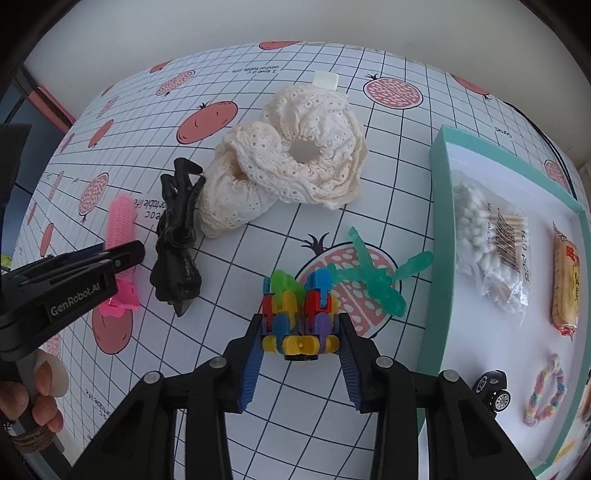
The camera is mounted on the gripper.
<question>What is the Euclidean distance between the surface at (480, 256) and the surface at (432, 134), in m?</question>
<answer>0.13 meters.</answer>
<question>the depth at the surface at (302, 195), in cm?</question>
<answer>12 centimeters.</answer>
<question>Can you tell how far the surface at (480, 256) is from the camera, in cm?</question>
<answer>9 centimeters.</answer>
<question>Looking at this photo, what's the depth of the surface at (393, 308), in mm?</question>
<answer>118 millimeters.</answer>
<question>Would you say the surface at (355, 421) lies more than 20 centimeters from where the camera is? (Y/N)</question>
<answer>N.</answer>
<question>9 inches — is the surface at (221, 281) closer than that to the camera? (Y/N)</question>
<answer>Y.</answer>
